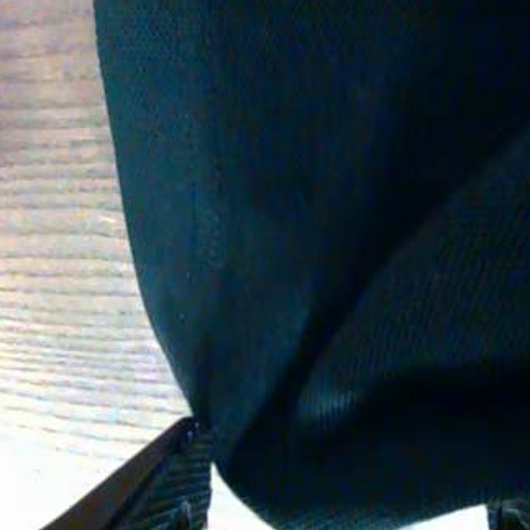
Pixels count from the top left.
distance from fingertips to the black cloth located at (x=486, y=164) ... 55 mm.
